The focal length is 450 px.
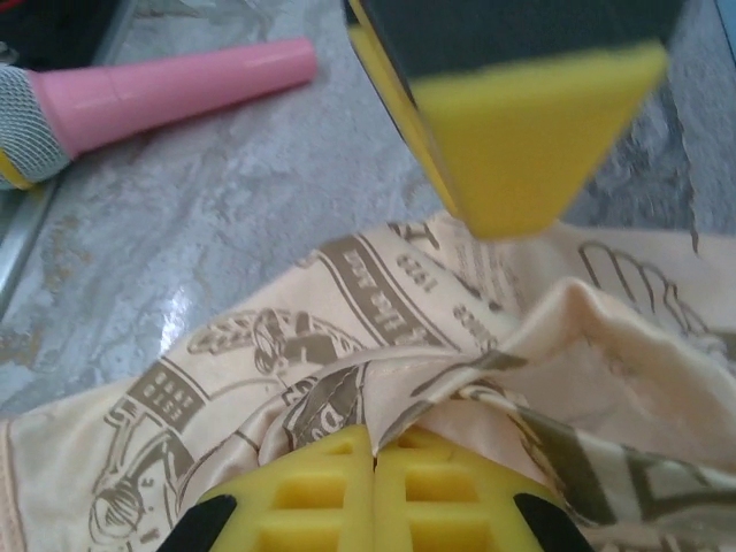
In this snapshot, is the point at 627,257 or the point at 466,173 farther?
the point at 627,257

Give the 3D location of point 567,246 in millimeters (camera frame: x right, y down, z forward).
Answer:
(90, -14, 204)

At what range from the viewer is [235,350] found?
0.542 feet

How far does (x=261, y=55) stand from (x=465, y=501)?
8.96 inches

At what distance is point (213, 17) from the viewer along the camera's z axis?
274 mm

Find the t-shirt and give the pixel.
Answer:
[460,381]

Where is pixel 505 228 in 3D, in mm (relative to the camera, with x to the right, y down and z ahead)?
(26, -9, 85)

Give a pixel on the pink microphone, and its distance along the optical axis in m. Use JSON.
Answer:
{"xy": [174, 97], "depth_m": 0.211}

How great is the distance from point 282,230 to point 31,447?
4.88 inches

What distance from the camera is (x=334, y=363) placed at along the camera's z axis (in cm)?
16.2

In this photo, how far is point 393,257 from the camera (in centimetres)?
17.6

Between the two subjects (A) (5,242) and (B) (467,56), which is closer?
(B) (467,56)

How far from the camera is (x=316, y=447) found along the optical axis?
8.0 cm

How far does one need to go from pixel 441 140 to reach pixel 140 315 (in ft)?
0.532

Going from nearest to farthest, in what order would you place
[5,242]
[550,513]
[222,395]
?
[550,513], [222,395], [5,242]

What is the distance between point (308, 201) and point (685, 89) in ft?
0.802

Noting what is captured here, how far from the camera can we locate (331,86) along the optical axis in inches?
9.95

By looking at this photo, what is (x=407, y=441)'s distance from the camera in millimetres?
83

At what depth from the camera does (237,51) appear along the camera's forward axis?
225 millimetres
